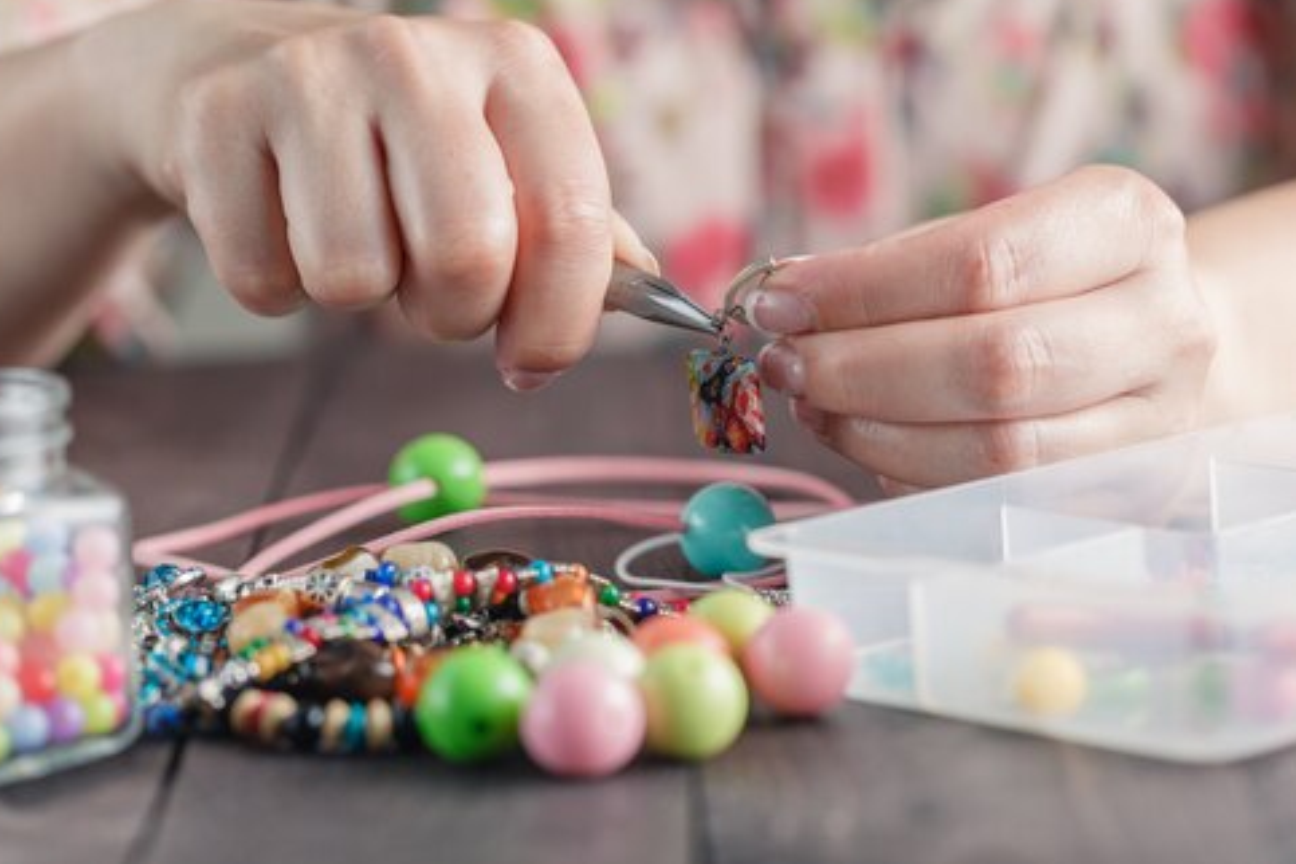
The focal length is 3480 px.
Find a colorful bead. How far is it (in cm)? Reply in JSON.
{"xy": [583, 723], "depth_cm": 71.5}
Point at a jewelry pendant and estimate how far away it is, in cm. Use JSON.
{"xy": [725, 401], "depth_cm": 90.0}
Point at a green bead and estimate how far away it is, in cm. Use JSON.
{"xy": [473, 704], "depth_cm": 72.4}
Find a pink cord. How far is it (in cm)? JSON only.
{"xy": [508, 505], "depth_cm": 100.4}
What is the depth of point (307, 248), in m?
0.86
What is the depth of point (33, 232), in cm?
112.6
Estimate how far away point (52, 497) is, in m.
0.75
